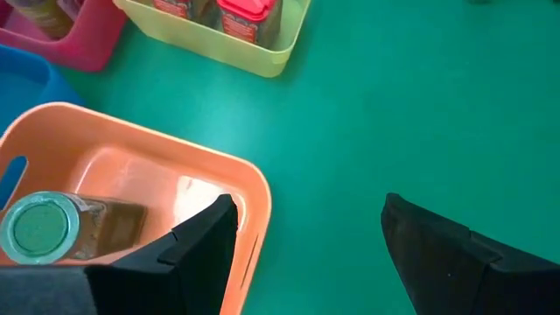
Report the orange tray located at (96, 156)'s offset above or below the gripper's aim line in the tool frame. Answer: Down 3.7 cm.
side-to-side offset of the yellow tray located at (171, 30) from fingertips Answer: Left 12.2 cm.
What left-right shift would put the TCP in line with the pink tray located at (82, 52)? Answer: Left 20.0 cm.
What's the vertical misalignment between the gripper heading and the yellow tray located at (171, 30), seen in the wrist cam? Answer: Up 8.1 cm.
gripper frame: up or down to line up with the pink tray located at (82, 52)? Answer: Up.
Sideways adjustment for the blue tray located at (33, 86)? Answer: Left 26.8 cm.
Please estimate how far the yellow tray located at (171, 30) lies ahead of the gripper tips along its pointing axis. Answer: 21.3 cm.
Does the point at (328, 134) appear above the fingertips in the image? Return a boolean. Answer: True.
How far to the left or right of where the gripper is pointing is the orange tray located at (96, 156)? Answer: Left 19.6 cm.
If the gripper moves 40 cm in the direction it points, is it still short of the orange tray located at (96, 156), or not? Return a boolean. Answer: False
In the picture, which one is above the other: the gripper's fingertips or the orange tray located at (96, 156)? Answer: The orange tray located at (96, 156).
